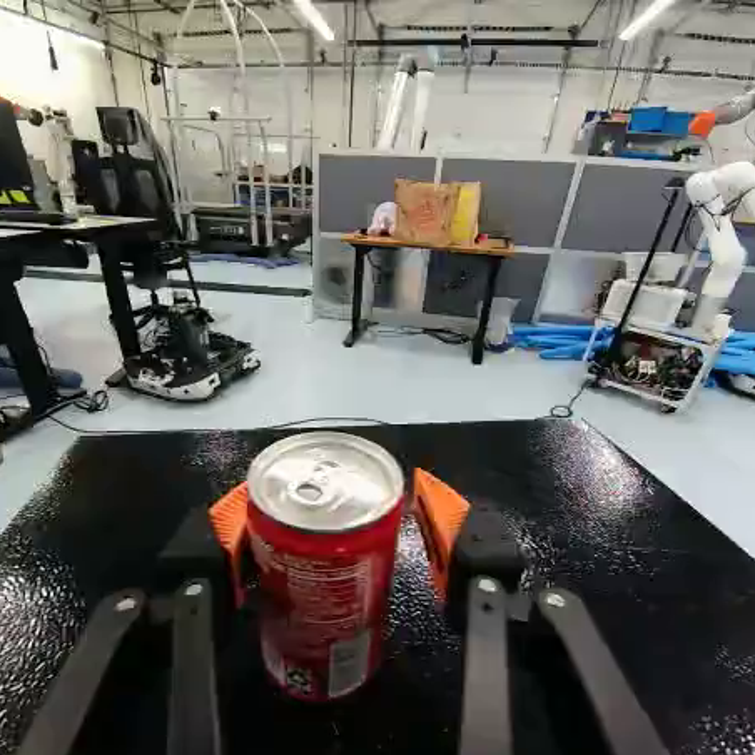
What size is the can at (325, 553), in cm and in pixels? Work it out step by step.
Real size ≈ 11.3 cm
Endpoints: (325, 431), (325, 700)
Size in the image = 700 - 431 = 269 px
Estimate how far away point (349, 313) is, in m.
3.30
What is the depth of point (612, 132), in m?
2.34
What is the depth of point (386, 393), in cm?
222.2
